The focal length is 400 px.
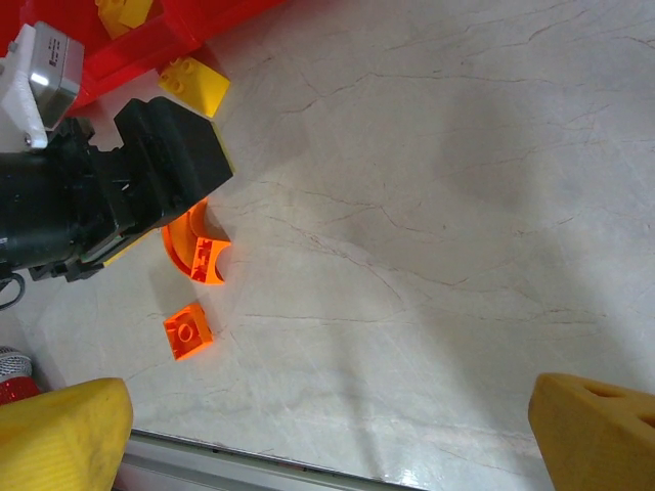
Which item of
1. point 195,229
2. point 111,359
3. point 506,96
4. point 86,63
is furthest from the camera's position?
point 111,359

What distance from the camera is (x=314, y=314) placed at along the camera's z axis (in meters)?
0.26

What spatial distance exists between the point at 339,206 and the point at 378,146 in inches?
1.73

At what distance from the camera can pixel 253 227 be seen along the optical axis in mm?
287

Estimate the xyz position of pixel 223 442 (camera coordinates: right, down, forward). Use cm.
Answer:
(-7.1, 14.0, 28.5)

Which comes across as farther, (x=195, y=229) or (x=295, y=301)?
(x=195, y=229)

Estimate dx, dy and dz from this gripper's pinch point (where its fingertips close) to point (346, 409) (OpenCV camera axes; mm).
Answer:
(13, 64, 152)

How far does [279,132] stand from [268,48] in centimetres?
6.6

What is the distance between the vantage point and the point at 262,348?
27.6cm

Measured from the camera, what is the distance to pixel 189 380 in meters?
0.30

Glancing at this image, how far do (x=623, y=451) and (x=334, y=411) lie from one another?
19.9 centimetres

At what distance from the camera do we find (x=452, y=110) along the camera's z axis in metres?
0.23

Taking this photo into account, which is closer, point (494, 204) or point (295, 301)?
point (494, 204)

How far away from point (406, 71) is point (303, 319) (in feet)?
0.55

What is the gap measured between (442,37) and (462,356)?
0.604 feet

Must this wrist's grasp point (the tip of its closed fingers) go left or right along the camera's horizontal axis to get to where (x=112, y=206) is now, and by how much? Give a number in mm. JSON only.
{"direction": "left", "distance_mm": 97}

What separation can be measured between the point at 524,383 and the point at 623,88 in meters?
0.15

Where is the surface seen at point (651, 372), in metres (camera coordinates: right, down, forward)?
(0.149, 0.057, 0.180)

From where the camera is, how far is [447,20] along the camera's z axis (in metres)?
0.23

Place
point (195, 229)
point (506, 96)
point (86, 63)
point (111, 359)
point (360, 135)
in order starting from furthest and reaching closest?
point (111, 359)
point (86, 63)
point (195, 229)
point (360, 135)
point (506, 96)

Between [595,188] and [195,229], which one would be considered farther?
[195,229]

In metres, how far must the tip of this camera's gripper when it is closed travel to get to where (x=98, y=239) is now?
0.15

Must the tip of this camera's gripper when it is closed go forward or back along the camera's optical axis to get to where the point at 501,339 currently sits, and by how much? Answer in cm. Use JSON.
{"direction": "forward", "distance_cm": 11.6}

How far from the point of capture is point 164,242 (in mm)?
305

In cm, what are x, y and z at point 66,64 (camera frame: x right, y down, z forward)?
(-13.8, -9.8, 21.4)

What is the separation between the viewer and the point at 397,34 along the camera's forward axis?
24.8 cm

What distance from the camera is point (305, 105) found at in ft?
0.90
